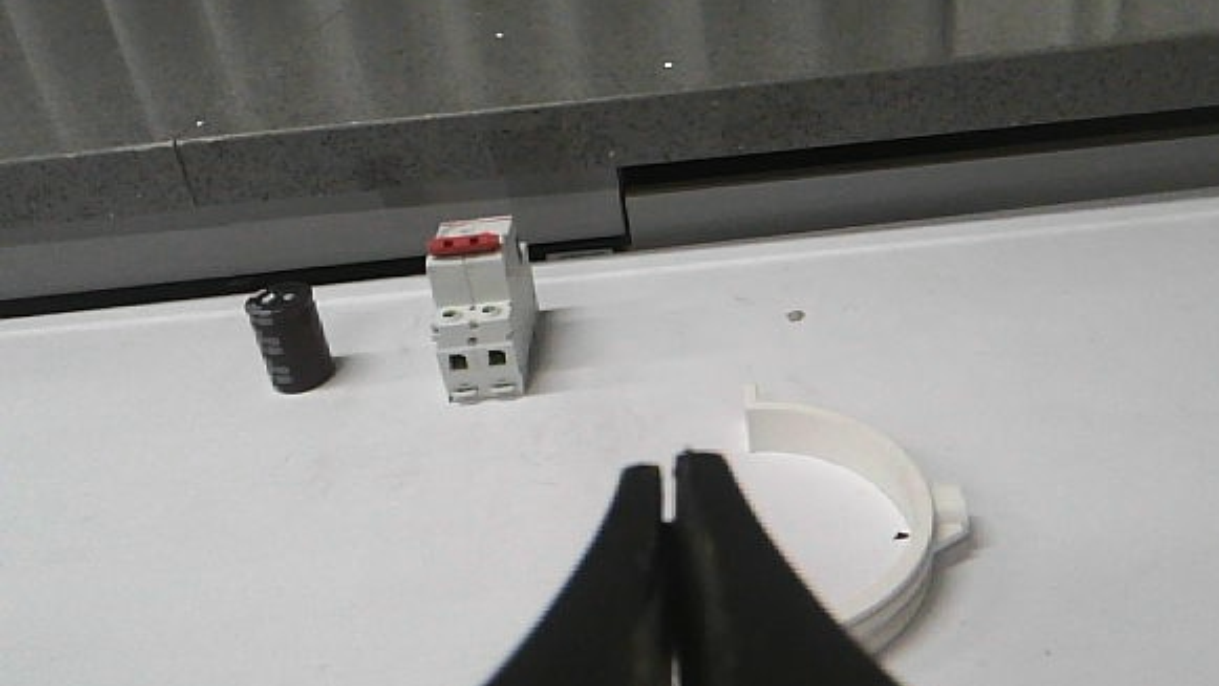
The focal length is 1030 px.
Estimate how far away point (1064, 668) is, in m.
0.313
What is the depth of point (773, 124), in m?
0.553
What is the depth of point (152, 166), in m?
0.561
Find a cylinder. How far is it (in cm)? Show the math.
Pixel: (282, 313)
Edges: (274, 287), (307, 388)
Apparent size = √((307 − 274)² + (388 − 287)²) = 106 px
Physical size ≈ 5.1 cm
Depth = focal length × physical size ÷ apparent size = 1030 × 5.1 ÷ 106 = 49.6 cm
